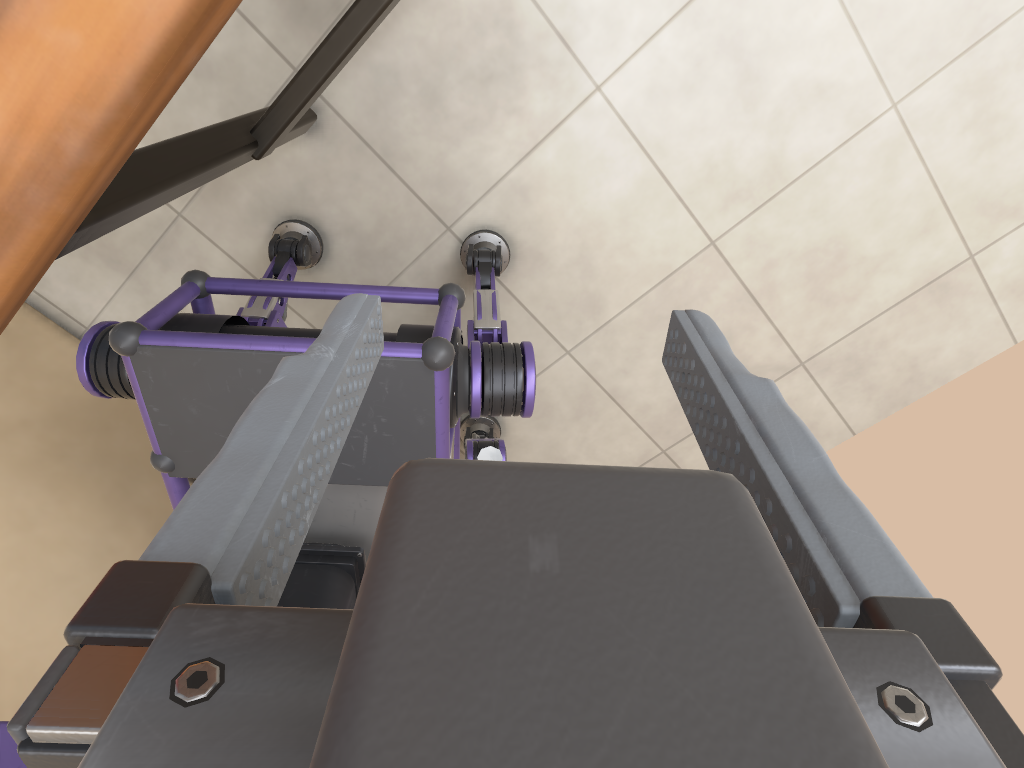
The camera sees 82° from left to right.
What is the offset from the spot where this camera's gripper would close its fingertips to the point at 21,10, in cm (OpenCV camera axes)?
(-21.5, -14.5, 8.5)

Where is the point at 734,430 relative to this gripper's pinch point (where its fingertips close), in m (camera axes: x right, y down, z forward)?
(0.041, 0.025, -0.051)

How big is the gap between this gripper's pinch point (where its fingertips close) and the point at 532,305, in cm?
101.0

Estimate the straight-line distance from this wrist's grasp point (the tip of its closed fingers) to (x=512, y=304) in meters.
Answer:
1.01

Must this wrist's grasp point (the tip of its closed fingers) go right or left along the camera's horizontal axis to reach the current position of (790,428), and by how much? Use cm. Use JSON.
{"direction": "right", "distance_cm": 5.1}

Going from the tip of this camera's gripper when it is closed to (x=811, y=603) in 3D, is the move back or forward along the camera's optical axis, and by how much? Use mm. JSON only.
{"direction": "back", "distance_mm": 82}

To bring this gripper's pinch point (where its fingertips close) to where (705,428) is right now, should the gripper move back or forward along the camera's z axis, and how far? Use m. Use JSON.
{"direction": "back", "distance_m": 0.035}

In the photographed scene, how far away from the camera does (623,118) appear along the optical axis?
988 mm

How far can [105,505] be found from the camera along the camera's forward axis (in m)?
1.05

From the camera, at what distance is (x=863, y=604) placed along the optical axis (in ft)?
0.26

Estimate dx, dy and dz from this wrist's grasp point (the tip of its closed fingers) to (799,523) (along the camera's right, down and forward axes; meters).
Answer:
(0.042, 0.038, -0.075)

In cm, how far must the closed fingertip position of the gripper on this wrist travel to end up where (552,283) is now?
99.5

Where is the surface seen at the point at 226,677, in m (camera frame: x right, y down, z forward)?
(-0.027, 0.028, 0.055)

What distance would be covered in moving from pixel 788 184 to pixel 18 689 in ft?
4.70

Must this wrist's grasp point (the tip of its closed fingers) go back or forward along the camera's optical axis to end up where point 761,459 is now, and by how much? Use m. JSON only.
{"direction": "back", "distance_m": 0.061}

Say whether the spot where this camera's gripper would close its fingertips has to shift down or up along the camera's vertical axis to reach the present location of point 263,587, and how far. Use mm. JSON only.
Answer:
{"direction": "down", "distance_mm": 46}

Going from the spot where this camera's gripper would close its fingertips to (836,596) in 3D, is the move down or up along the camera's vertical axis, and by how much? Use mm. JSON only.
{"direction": "down", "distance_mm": 45}

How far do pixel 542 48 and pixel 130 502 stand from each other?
108.3 centimetres

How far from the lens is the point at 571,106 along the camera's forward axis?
97.9 centimetres

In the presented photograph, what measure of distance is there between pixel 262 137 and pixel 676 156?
26.28 inches
